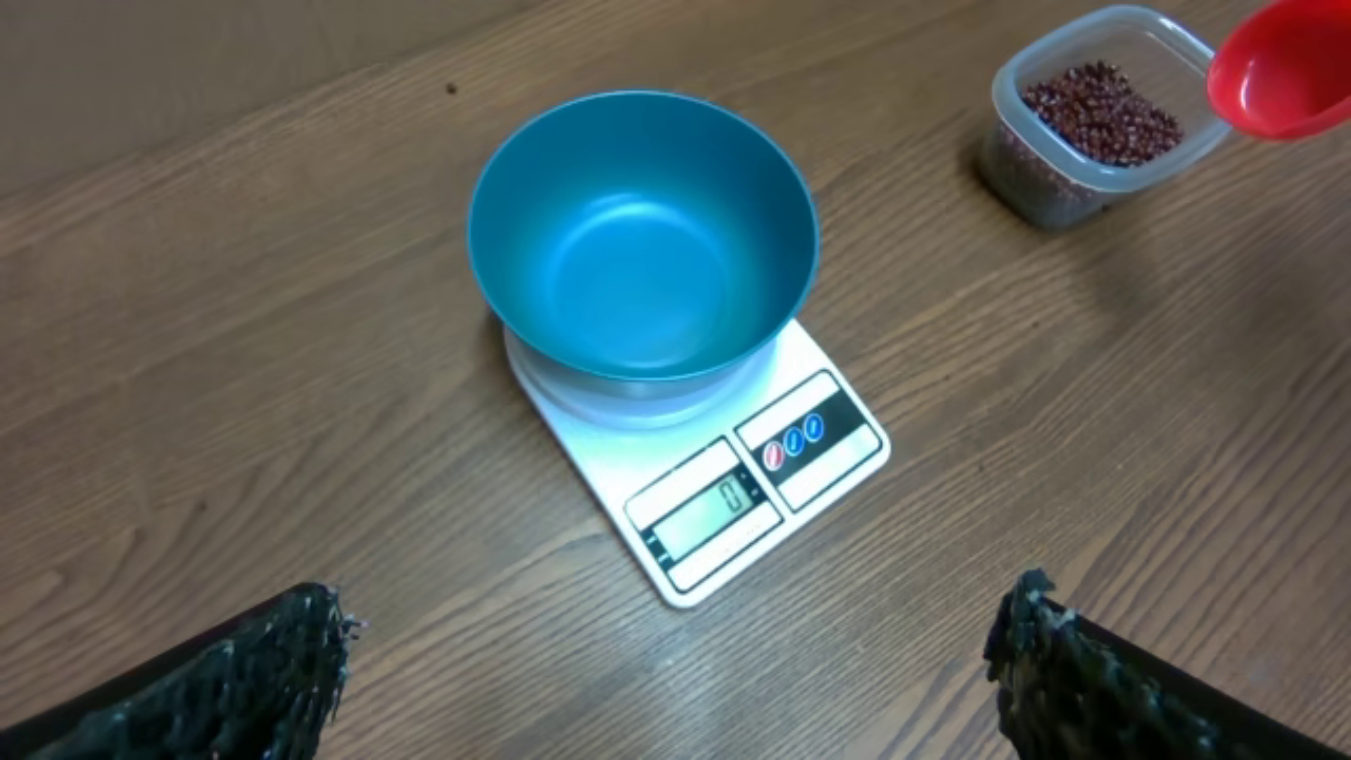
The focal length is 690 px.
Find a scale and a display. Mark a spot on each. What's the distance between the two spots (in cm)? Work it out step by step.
Scale: at (714, 463), depth ≈ 36.3 cm
Display: at (714, 507), depth ≈ 35.6 cm
Difference in the image plane ≈ 2.2 cm
Depth difference = 36.3 - 35.6 = 0.7 cm
Distance = sqrt(difference in the image plane^2 + depth difference^2) = sqrt(2.2^2 + 0.7^2) = 2.3 cm
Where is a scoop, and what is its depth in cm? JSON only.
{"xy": [1278, 81], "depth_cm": 32.4}
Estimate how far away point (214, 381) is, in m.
0.384
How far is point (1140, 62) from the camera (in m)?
0.479
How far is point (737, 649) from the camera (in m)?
0.345
